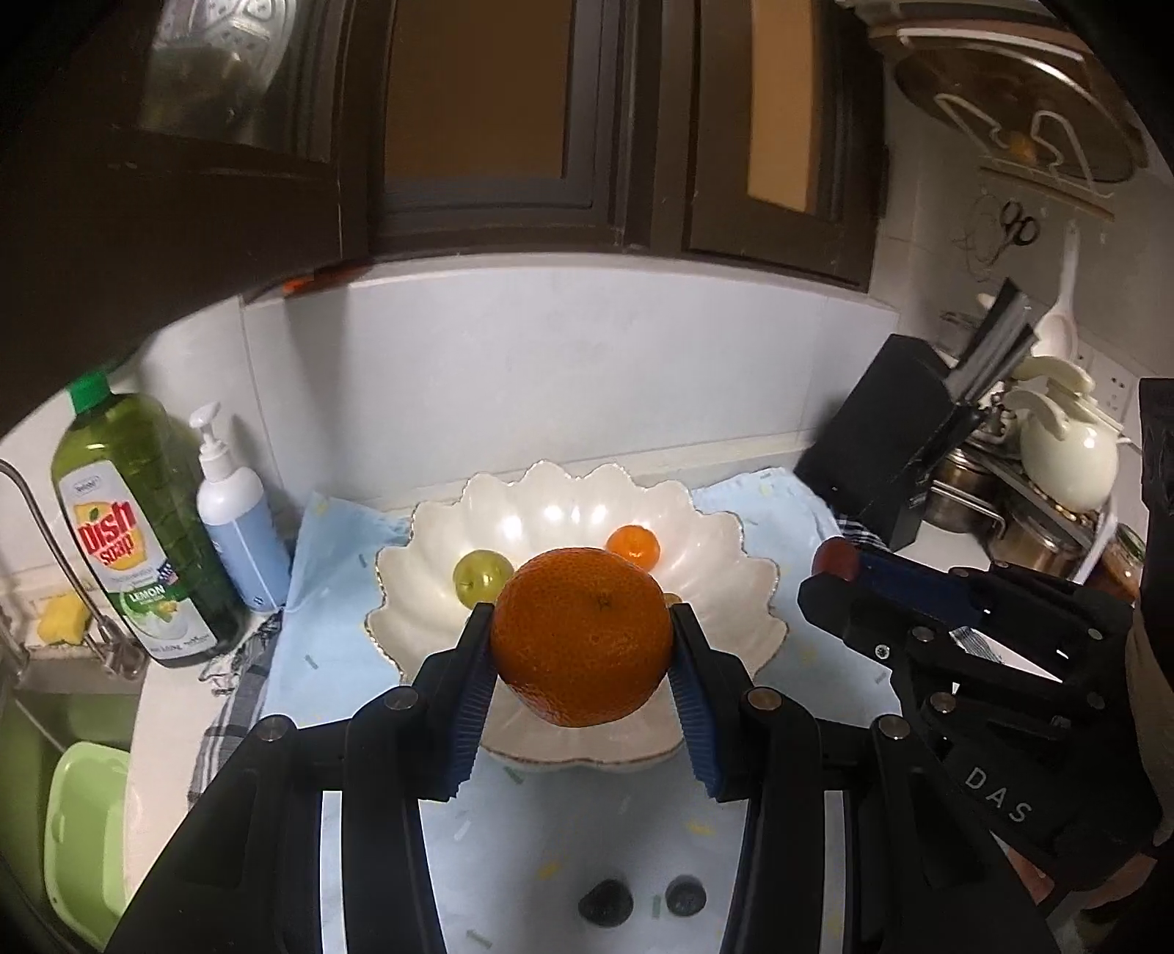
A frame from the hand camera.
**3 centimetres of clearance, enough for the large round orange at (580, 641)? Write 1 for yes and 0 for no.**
0

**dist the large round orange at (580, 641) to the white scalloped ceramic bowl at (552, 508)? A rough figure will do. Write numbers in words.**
Thirty-one centimetres.

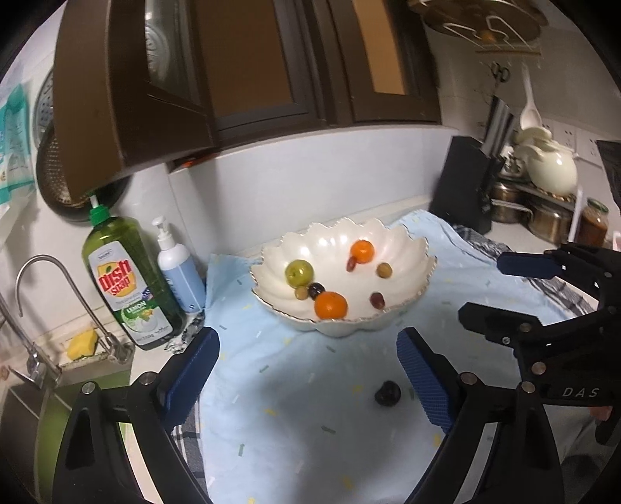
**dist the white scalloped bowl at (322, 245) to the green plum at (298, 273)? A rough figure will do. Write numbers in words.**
Eleven centimetres.

